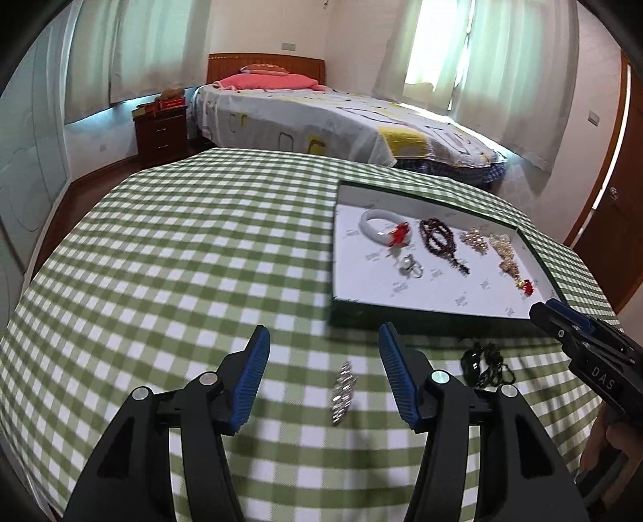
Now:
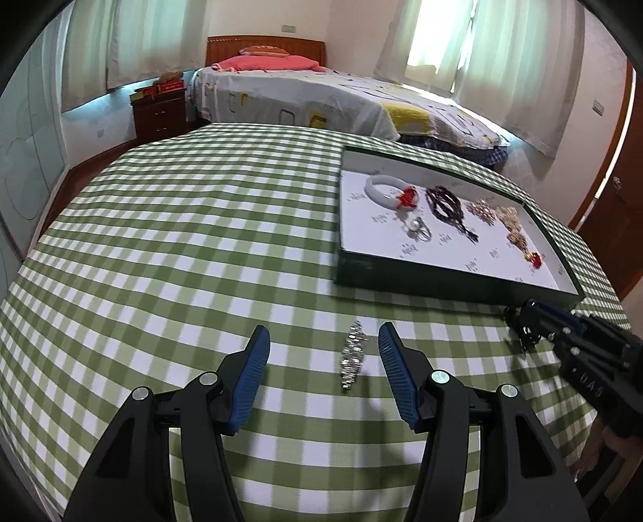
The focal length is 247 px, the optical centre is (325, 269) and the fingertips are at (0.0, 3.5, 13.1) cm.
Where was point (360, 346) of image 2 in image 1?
[351, 384]
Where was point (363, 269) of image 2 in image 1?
[355, 312]
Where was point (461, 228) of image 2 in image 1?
[453, 261]
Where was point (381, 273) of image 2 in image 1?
[372, 315]
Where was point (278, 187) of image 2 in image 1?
[276, 224]
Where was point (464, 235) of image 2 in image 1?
[456, 268]
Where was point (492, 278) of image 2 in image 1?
[479, 316]
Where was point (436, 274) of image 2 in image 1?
[424, 316]
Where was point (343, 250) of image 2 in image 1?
[335, 298]
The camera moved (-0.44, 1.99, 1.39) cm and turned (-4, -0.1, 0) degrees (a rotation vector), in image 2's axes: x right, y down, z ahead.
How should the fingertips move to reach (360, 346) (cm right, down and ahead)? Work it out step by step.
Same point in image 1: (351, 384)
Lens distortion: too large to triangulate
Estimated depth ≈ 14.8 cm
Right of the camera ≈ 2.2 cm
Down from the camera ≈ 4.9 cm
Offset = (right, down, depth) − fingertips = (2.2, 4.9, 14.8) − (0.0, 3.5, 13.1) = (2.2, 1.4, 1.7) cm
Between the fingers? maybe
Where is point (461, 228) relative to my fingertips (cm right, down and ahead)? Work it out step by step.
Same point in image 1: (453, 261)
Lens distortion: too large to triangulate
Estimated depth ≈ 26.1 cm
Right of the camera ≈ 16.4 cm
Down from the camera ≈ -4.9 cm
Offset = (right, down, depth) − fingertips = (16.4, -4.9, 26.1) − (0.0, 3.5, 13.1) = (16.4, -8.4, 13.0) cm
Between the fingers? no
